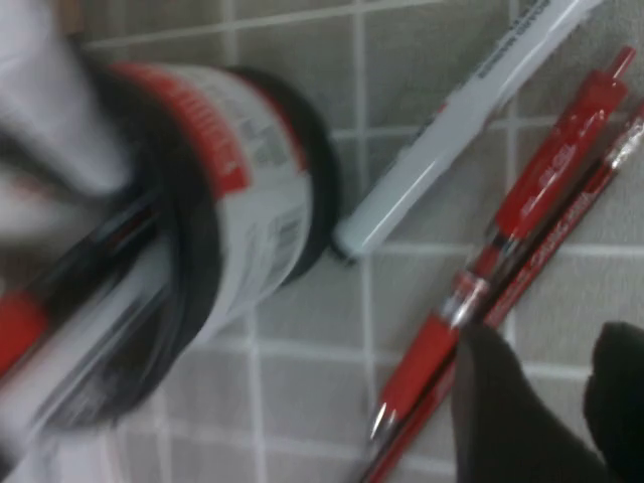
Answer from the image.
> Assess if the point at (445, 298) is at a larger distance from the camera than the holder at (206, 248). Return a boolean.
True
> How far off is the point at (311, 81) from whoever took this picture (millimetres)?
Its depth is about 217 millimetres.
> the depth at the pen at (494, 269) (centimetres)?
19.7 centimetres or so.
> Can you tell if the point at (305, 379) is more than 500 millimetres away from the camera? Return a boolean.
False
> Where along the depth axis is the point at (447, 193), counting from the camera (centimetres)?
Maybe 20.6 centimetres.
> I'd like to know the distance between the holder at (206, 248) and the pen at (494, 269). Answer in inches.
Around 3.8 inches, point to point.
